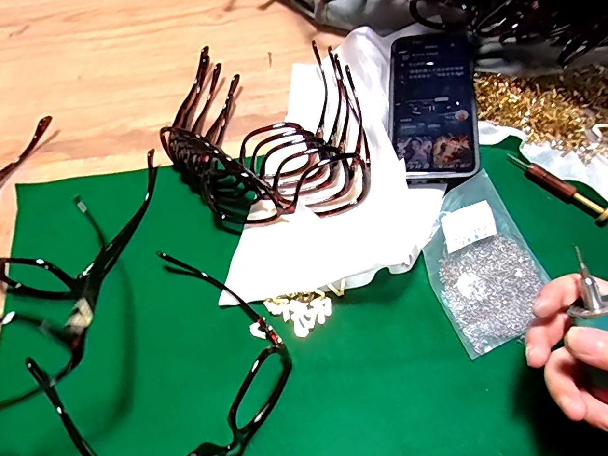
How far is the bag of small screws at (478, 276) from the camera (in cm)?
31.5
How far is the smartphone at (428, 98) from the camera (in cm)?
36.0
